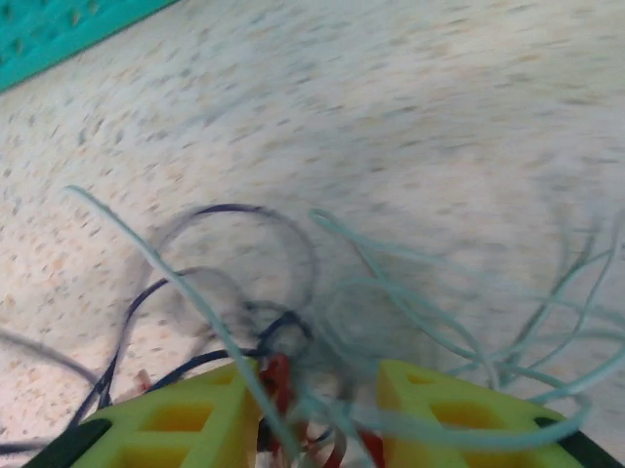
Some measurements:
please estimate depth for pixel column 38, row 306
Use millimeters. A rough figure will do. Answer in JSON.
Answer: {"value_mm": 140}
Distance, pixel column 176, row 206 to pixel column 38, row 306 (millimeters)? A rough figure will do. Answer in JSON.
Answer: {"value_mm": 65}
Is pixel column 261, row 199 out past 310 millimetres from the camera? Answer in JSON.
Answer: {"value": false}
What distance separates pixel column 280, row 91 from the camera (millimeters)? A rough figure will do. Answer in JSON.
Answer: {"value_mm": 134}
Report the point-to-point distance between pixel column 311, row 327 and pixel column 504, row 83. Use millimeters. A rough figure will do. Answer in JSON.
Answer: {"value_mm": 99}
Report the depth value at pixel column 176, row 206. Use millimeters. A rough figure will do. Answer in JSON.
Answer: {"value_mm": 135}
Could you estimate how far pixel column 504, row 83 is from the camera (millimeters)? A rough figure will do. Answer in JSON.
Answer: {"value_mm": 121}
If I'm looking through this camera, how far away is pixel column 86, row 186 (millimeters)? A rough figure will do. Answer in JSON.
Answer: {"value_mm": 143}
